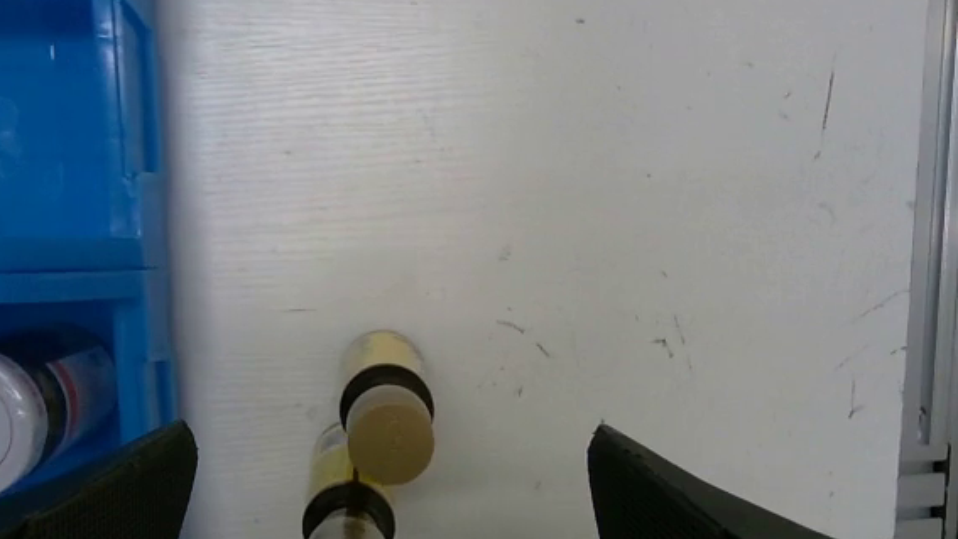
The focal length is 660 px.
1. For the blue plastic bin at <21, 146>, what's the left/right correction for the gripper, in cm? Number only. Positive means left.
19.3
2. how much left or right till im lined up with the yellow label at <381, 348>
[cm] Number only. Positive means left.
1.1
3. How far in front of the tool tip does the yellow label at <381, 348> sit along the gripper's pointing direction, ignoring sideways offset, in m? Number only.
0.113
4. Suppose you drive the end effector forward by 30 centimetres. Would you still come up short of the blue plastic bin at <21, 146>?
No.
